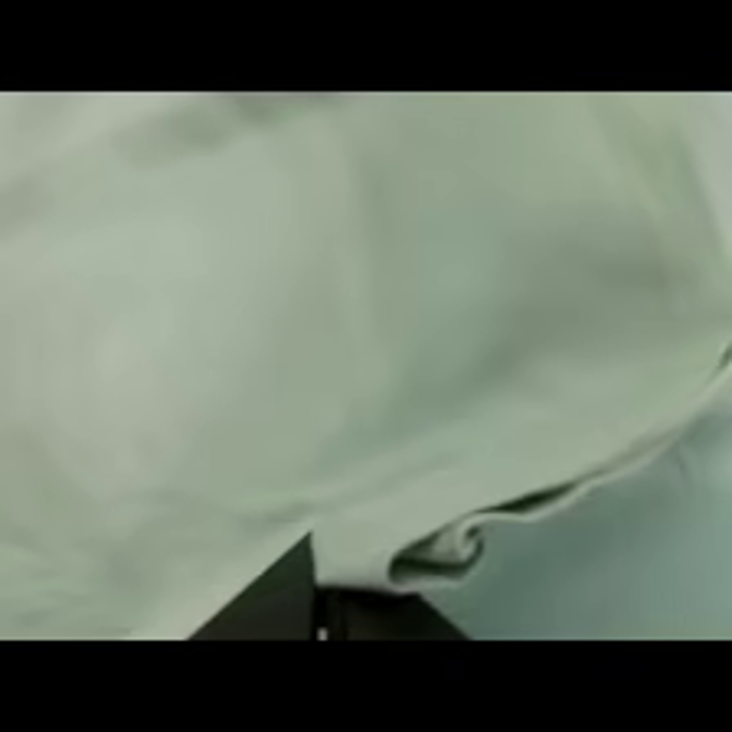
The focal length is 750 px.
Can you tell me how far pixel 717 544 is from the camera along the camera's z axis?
0.270 metres

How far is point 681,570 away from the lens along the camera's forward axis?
0.916 ft

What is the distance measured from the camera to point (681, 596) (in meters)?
0.282

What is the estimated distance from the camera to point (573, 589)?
306 mm

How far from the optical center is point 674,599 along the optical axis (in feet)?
0.929

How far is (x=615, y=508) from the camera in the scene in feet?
0.950

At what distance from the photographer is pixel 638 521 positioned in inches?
11.23

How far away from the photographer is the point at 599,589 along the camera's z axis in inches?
11.81
